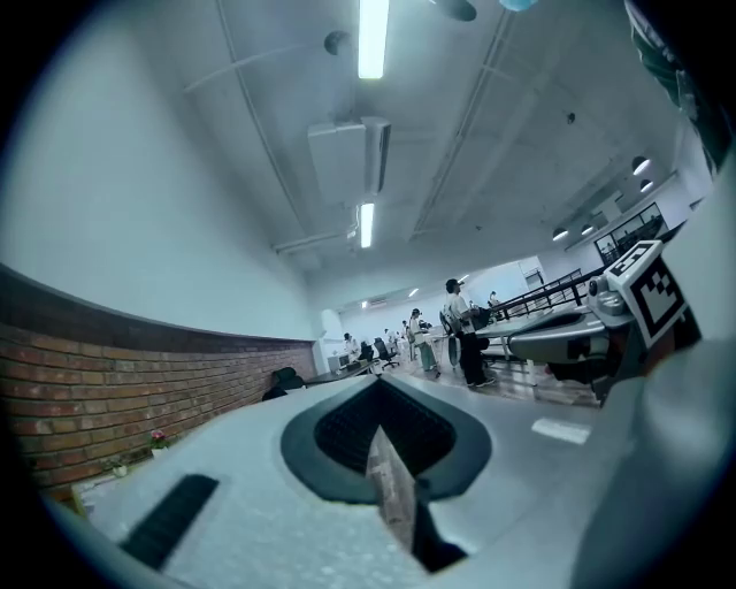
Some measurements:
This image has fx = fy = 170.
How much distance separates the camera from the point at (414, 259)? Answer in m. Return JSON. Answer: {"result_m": 4.28}
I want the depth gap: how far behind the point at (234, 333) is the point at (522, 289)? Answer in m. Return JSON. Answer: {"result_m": 4.20}
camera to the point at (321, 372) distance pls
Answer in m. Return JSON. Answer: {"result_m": 3.46}
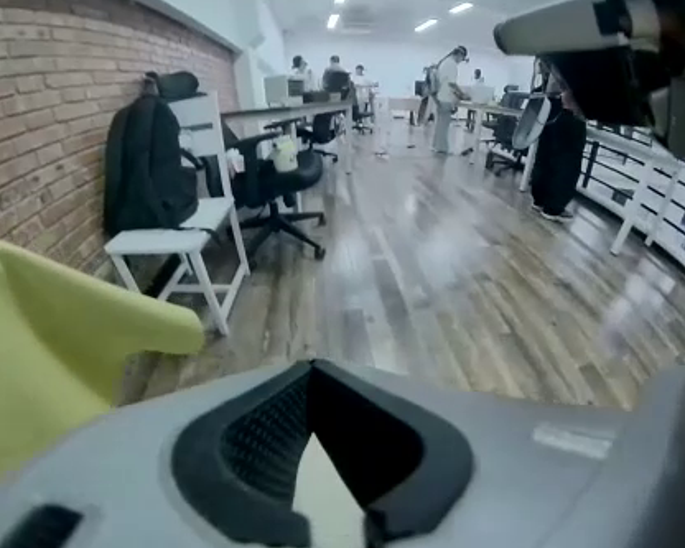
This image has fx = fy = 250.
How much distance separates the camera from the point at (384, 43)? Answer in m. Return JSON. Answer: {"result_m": 3.88}
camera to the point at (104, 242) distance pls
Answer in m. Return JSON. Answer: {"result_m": 0.68}
